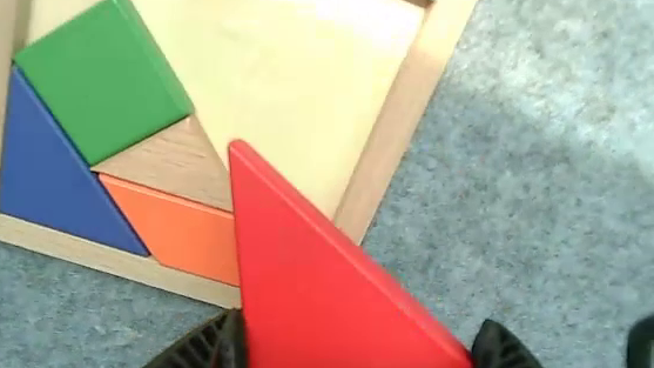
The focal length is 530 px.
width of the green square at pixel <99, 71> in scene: 4 cm
